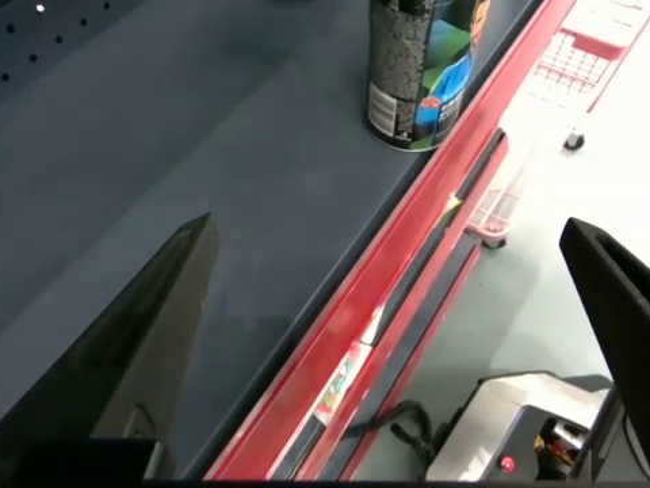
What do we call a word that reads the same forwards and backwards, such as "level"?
It is called a palindrome.
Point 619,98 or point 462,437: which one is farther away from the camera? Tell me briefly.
Point 619,98 is further.
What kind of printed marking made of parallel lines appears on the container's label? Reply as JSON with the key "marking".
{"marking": "barcode"}
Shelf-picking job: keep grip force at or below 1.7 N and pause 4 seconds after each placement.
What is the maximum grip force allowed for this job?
The maximum grip force allowed is 1.7 N.
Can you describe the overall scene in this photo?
The view looks down at a dark grey shelf with a red front edge, where a cylindrical container with a colourful label stands near the lip. Two dark gripper fingers reach in from the left and right. Below are more red-edged shelves, a pale floor with red wire carts or baskets, and a silver and black piece of equipment with a red button.
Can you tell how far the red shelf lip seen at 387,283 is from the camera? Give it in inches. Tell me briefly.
Around 11.5 in.
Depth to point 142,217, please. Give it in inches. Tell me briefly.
About 11.7 in.
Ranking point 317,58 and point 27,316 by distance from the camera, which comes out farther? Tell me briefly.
Point 317,58 sits farther back.
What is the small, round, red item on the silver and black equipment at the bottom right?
A red button or light
